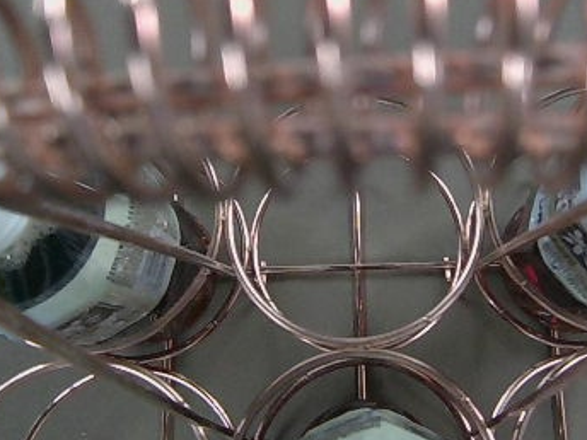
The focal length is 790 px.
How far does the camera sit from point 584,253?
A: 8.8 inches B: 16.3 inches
A
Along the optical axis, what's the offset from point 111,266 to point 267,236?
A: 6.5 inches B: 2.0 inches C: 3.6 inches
A
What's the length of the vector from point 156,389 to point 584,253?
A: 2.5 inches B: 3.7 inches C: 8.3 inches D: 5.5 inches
C
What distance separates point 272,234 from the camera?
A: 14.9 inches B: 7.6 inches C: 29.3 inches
A
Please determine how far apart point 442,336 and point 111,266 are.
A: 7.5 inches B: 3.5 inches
A
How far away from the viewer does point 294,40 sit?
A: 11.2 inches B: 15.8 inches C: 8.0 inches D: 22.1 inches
B
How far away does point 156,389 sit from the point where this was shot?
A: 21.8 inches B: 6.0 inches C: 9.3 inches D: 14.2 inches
D
